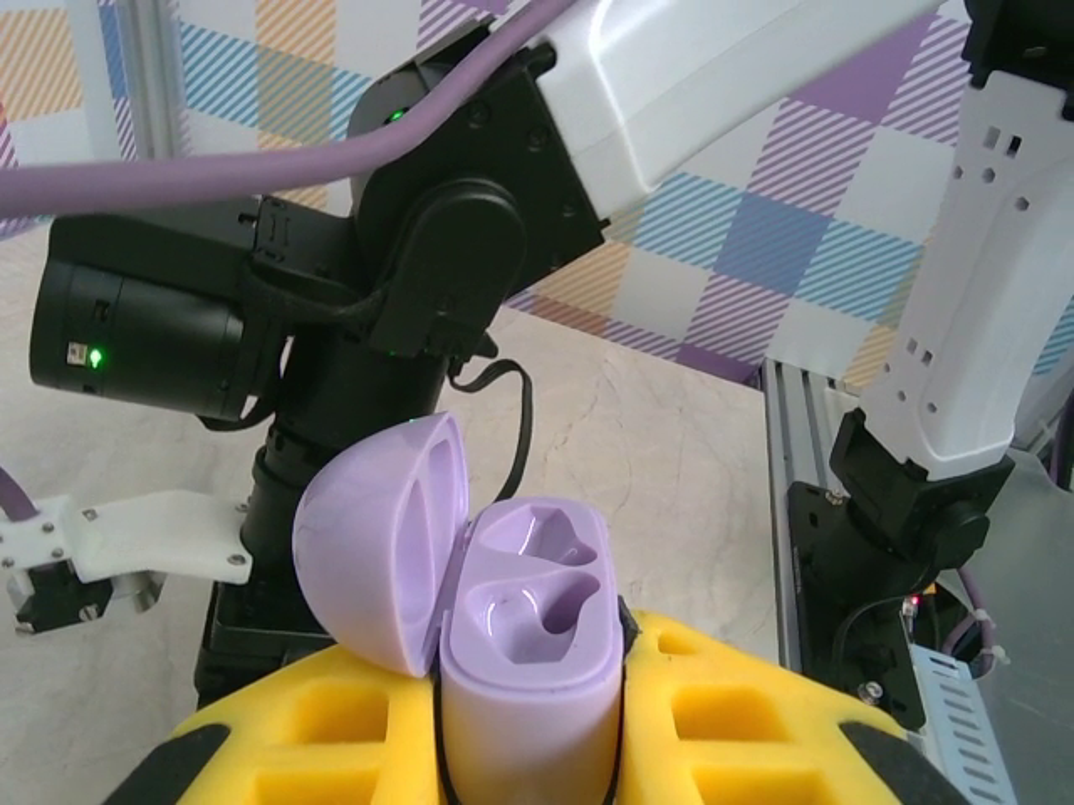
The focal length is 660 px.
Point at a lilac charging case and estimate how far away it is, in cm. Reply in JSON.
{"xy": [522, 646], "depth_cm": 7.4}
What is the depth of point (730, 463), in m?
0.560
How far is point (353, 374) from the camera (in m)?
0.212
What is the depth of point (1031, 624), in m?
0.483
